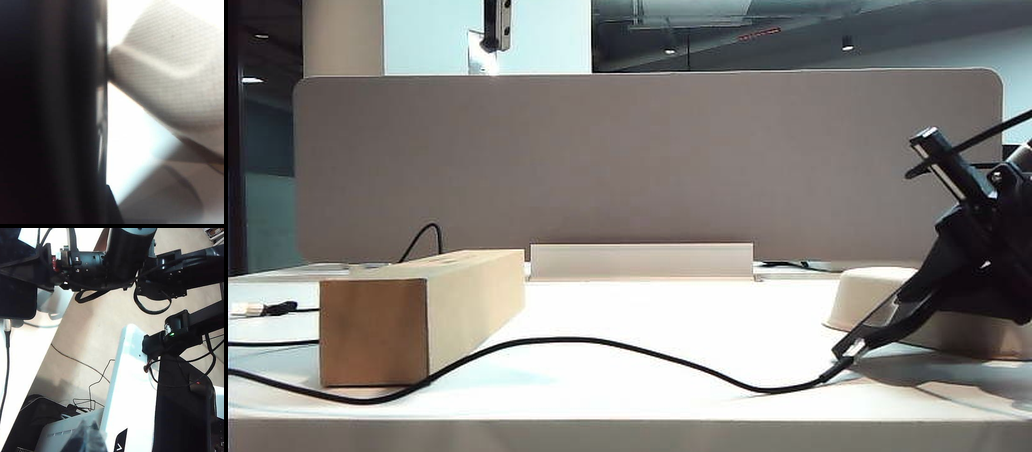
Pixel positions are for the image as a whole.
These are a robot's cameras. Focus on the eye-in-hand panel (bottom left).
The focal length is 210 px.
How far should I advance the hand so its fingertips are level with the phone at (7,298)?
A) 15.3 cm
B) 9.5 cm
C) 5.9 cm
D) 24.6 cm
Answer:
D
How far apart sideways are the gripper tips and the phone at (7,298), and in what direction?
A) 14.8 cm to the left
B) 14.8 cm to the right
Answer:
A
